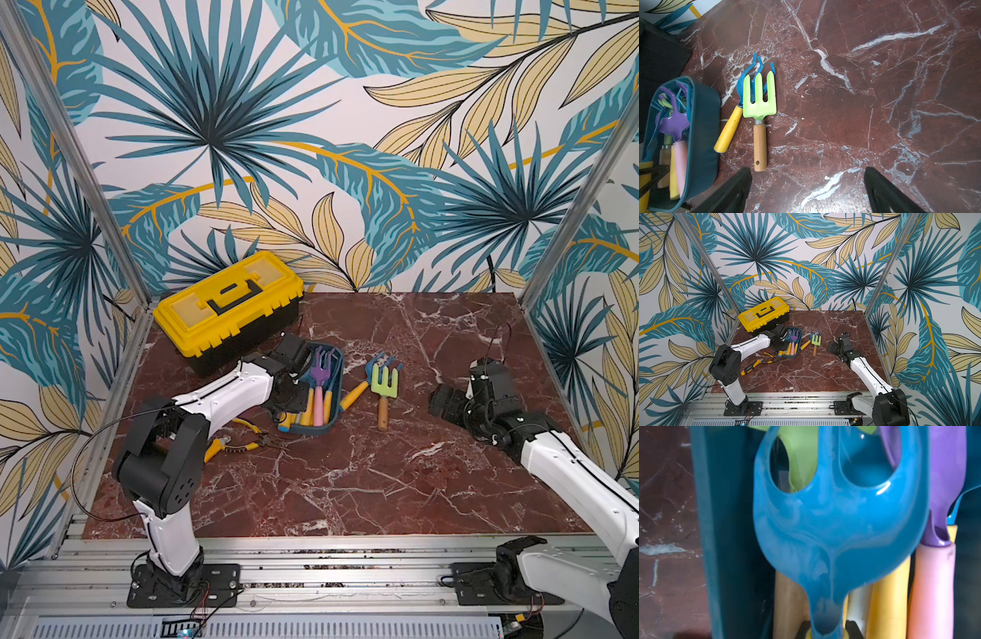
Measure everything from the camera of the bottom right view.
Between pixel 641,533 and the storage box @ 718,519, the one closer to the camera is the storage box @ 718,519.
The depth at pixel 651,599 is 0.148 m.
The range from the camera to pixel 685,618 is 0.149 m.
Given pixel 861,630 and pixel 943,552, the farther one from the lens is pixel 861,630.
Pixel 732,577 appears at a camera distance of 0.081 m.
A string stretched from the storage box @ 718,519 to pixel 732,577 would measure 0.027 m.
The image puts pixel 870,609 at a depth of 0.095 m.
